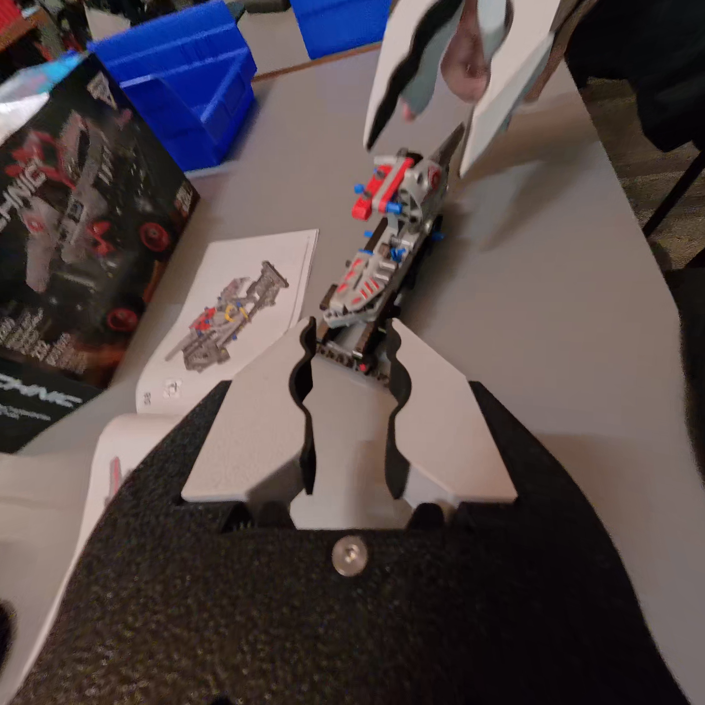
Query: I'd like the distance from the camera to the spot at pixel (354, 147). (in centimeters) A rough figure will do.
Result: 35 cm
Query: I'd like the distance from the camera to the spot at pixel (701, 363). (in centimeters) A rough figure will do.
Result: 16 cm
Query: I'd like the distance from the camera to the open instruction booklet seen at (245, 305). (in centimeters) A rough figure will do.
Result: 27 cm
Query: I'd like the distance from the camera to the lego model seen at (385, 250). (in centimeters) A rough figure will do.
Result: 18 cm
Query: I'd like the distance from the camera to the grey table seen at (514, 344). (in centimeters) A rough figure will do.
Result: 20 cm
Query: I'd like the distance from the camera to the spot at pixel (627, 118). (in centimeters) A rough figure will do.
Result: 131 cm
